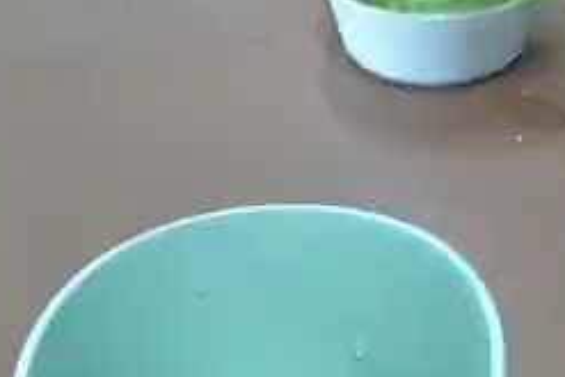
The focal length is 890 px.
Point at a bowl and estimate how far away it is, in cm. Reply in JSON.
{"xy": [467, 44], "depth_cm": 42.7}
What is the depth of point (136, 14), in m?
0.534
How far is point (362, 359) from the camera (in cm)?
14.6
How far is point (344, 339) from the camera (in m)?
0.146
